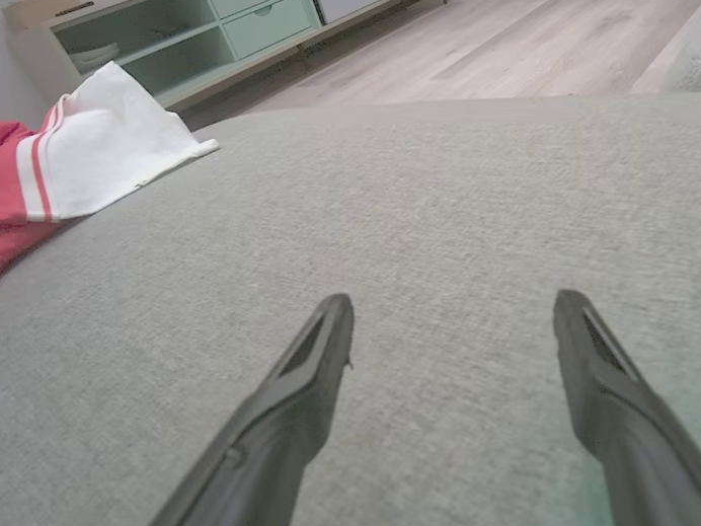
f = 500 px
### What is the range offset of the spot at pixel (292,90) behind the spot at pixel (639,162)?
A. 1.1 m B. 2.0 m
B. 2.0 m

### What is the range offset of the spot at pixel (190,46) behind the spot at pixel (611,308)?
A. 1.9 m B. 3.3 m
A. 1.9 m

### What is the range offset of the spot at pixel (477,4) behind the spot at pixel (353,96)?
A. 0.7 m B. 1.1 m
A. 0.7 m

